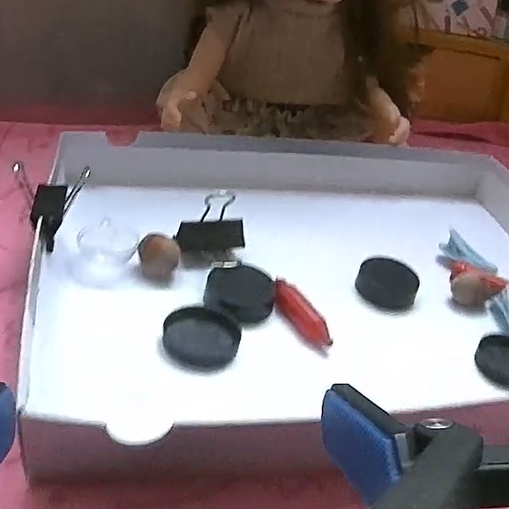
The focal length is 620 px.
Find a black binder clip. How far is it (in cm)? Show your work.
Position in the image: (219, 235)
Edges: (175, 236), (237, 219)
Size in the image = sqrt((237 - 175)^2 + (236 - 219)^2) = 64 px
Real size ≈ 3.4 cm
Distance from the camera = focal length * real size / size in the image = 620 * 3.4 / 64 = 32.9 cm
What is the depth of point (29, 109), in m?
0.481
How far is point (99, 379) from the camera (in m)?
0.243
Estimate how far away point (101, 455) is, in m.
0.190
